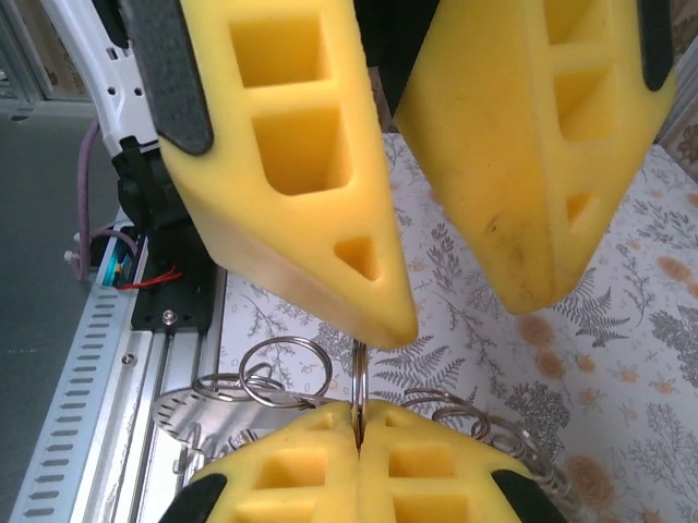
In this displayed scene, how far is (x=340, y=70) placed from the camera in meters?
0.05

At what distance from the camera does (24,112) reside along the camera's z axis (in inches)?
23.08

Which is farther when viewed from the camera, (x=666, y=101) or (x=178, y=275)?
(x=178, y=275)

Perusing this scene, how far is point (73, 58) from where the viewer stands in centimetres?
32.6

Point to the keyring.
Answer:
(358, 376)

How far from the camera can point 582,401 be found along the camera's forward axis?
1.316 ft

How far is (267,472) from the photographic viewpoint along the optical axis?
2.69 inches

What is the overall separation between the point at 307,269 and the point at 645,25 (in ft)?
0.20

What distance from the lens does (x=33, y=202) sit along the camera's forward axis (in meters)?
0.48

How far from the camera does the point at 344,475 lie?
0.205 ft

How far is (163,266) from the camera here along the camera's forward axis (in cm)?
43.0

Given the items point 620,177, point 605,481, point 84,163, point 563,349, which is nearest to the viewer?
point 620,177

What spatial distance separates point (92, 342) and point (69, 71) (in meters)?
0.45

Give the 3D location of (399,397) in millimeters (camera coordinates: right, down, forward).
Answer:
(43, 123, 384)

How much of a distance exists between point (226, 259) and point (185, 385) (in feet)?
1.14

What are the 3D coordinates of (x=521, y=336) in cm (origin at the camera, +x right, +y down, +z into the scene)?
(17.6, 7.8, 44.1)

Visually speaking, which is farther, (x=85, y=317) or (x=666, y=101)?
(x=85, y=317)

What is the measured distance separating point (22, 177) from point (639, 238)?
788mm
